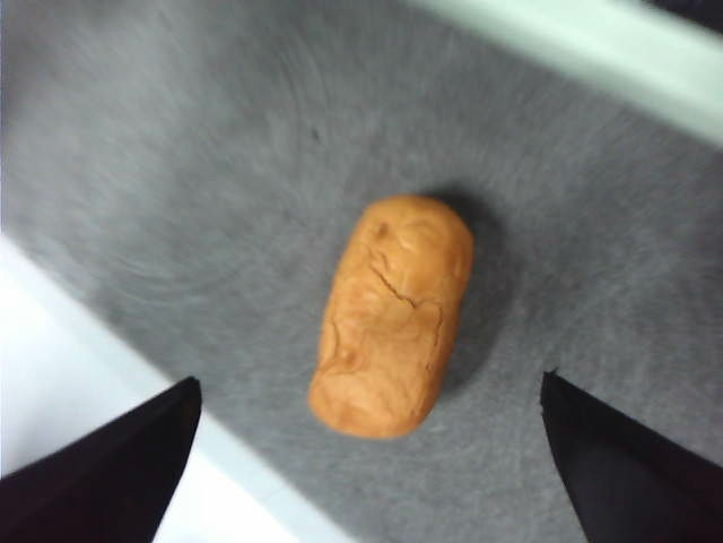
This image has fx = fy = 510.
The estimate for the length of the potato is 3.5 inches.
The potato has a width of 1.8 inches.
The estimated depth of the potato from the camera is 6.8 inches.
